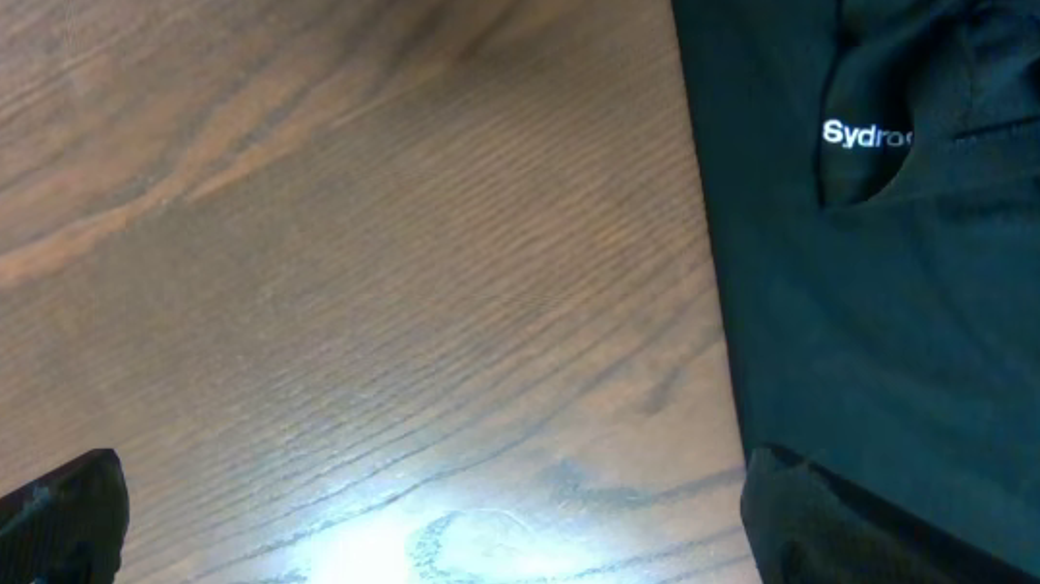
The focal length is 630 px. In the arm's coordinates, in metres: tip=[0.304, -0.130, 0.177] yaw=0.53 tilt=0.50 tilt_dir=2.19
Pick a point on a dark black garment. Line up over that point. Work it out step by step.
Dark black garment: pixel (866, 29)
Going straight down, the gripper lands at: (453, 376)
Gap right in the picture ≈ 0.172 m
Gap up in the picture ≈ 0.146 m
Picture right, in the arm's axes = (cos(yaw), sin(yaw)) = (cos(0.53), sin(0.53)) = (0.863, 0.506)
Picture up, in the arm's axes = (-sin(yaw), cos(yaw)) = (-0.506, 0.863)
Move = gap right × picture right + gap up × picture up = 0.172 × (0.863, 0.506) + 0.146 × (-0.506, 0.863) = (0.075, 0.213) m
New position = tip + move = (0.304, -0.130) + (0.075, 0.213) = (0.379, 0.083) m
Distance to move = √(0.075² + 0.213²) = 0.226 m
Lined up before the move (within 0.02 m)? 0.226 ≥ 0.02, so no
